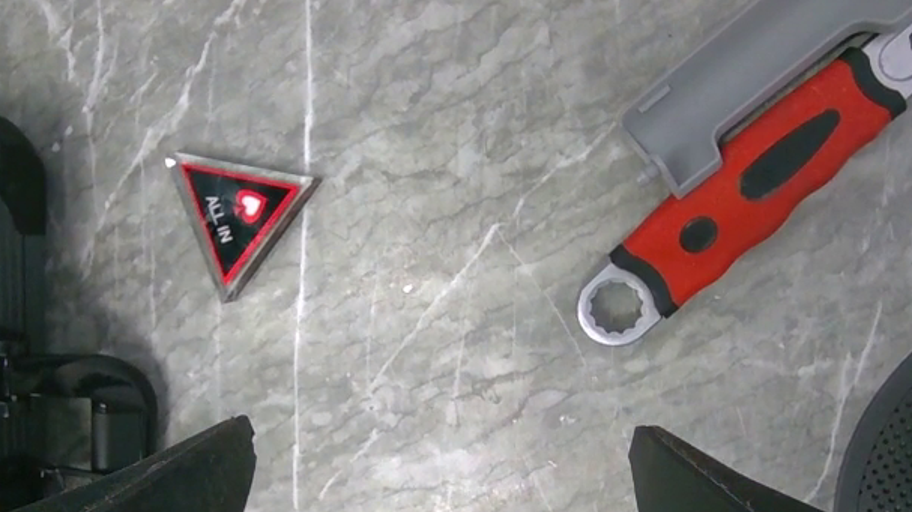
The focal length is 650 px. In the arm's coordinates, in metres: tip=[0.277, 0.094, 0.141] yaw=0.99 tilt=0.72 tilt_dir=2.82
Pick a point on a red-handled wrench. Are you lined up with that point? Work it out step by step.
Red-handled wrench: at (795, 146)
Spot straight below the gripper: (520, 343)
Offset right in the picture ≈ 0.099 m
Offset up in the picture ≈ 0.076 m
Picture right, in the arm's axes = (cos(yaw), sin(yaw)) = (cos(0.99), sin(0.99)) = (0.549, 0.836)
Picture up, in the arm's axes = (-sin(yaw), cos(yaw)) = (-0.836, 0.549)
Move = offset right × picture right + offset up × picture up = 0.099 × (0.549, 0.836) + 0.076 × (-0.836, 0.549) = (-0.009, 0.124) m
Target = tip + move = (0.277, 0.094) + (-0.009, 0.124) = (0.268, 0.218) m
Distance to move = √((-0.009)² + 0.124²) = 0.124 m
Lined up (within 0.02 m)? 0.124 ≥ 0.02, so no
